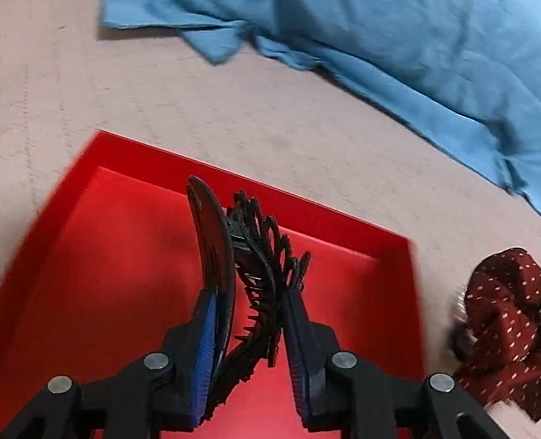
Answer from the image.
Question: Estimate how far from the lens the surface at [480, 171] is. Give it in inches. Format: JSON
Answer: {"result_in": 17.0}

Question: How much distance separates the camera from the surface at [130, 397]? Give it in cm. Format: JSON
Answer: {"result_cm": 6.3}

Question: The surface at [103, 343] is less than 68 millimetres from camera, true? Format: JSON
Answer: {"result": false}

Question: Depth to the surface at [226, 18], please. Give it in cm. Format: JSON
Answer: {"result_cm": 36.5}

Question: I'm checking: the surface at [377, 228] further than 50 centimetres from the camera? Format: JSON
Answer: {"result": false}

